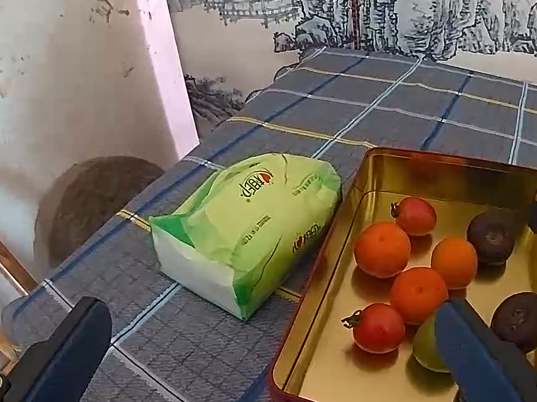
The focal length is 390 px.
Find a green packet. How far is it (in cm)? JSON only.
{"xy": [242, 231], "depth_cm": 25.3}
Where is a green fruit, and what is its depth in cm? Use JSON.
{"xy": [423, 343], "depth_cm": 19.9}
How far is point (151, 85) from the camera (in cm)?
105.1
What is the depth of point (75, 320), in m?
0.086
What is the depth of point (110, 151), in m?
0.968
